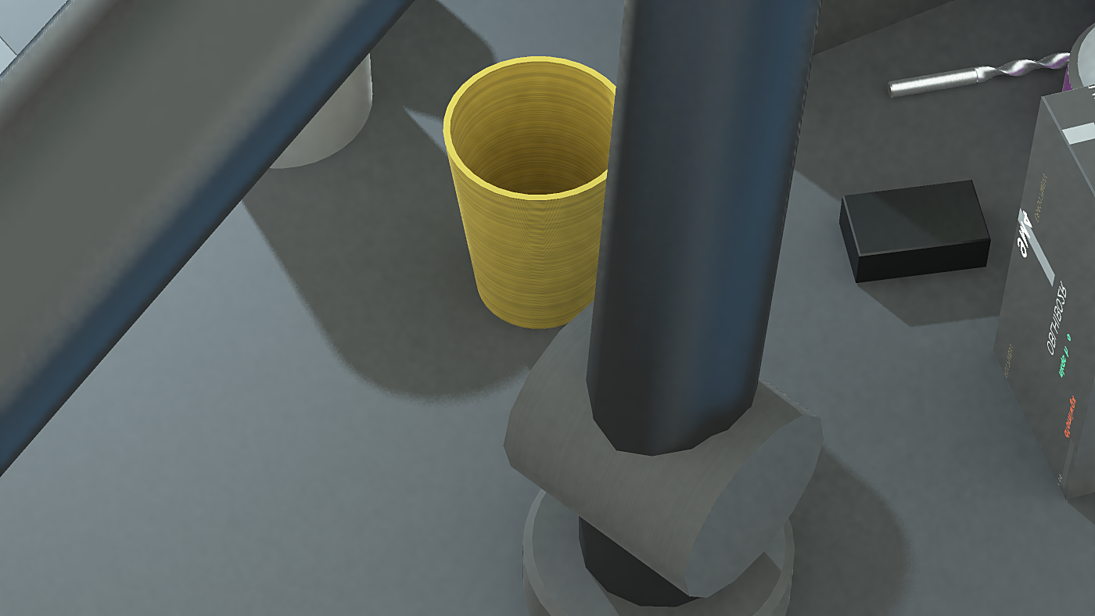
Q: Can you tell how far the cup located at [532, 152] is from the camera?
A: 1.40 metres
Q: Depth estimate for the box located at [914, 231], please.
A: 1.41 metres
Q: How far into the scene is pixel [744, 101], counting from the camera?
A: 1.05 metres
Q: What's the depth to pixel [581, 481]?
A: 1.21 metres
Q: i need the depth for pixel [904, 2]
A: 1.51 metres
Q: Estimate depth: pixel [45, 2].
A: 1.53 metres
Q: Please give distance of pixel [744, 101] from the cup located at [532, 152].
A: 0.36 metres
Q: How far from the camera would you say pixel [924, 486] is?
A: 1.35 metres
